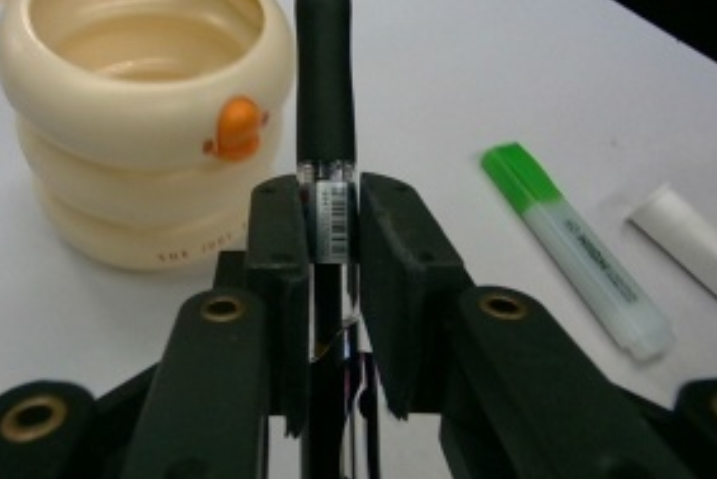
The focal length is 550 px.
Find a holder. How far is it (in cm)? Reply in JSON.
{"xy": [145, 95], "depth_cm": 16.1}
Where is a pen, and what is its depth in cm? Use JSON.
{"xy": [325, 69], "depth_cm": 9.1}
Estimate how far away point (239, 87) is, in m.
0.17
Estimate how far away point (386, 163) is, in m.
0.29
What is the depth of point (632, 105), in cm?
35.9
